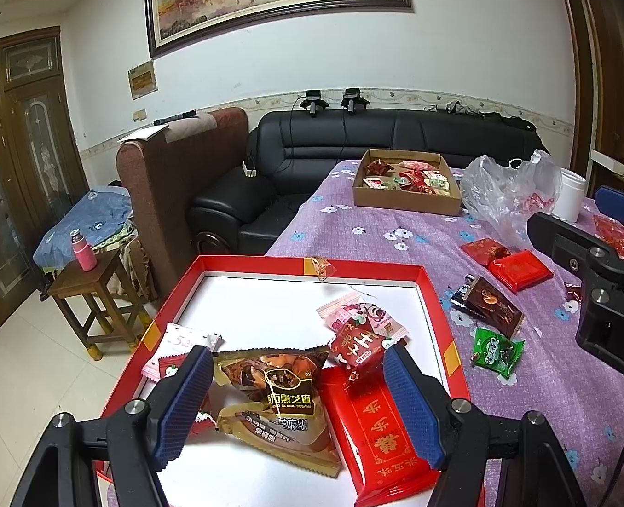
[INFO] the red-rimmed tray at [422, 275] depth from viewpoint: 29 centimeters
[INFO] the brown black-sesame packet at [275, 386] depth value: 15 centimeters
[INFO] measured distance point [175, 117] to the red-rimmed tray at [422, 275]: 140 centimeters
[INFO] point-to-point distance the brown black-sesame packet at [275, 386]–point [213, 475]: 8 centimeters
[INFO] extra camera distance point [105, 241] compared to point [274, 299]: 103 centimeters
[INFO] distance camera to point [175, 117]: 119 centimeters
